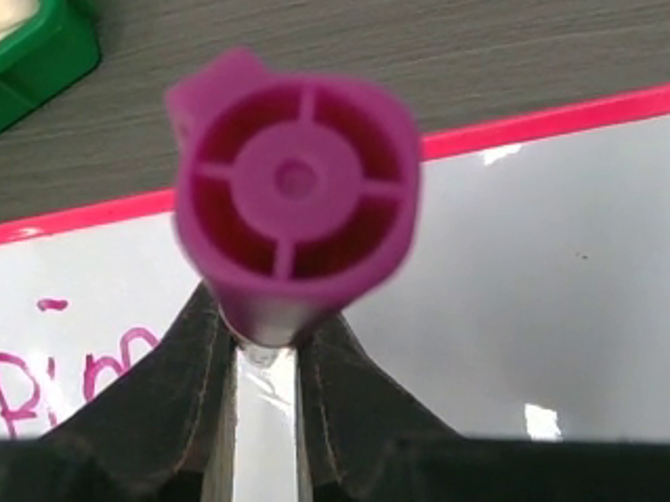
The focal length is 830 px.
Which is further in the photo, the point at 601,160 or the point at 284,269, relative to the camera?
the point at 601,160

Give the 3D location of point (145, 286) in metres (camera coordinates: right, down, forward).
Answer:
(-0.050, 0.009, 0.214)

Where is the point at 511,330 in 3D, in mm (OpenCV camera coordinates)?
(38, 17, 183)

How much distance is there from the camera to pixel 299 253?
5.4 cm

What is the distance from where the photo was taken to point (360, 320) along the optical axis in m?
0.20

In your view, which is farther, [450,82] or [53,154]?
[53,154]

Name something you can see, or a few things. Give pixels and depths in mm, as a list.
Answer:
- whiteboard [658,274]: 171 mm
- purple marker [295,194]: 52 mm

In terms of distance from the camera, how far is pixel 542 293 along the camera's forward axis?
0.587 ft

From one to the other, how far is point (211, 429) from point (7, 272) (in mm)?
168

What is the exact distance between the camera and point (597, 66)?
0.37 meters

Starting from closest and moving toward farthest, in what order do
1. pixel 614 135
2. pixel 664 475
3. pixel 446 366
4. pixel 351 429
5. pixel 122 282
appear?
pixel 664 475 < pixel 351 429 < pixel 614 135 < pixel 446 366 < pixel 122 282

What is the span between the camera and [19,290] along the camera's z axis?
0.23m

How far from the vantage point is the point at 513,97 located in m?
0.38

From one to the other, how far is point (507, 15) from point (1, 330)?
10.94 inches

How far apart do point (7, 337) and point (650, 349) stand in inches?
6.72

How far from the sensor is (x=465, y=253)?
0.600 ft

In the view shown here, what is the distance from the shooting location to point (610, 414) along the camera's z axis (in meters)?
0.18
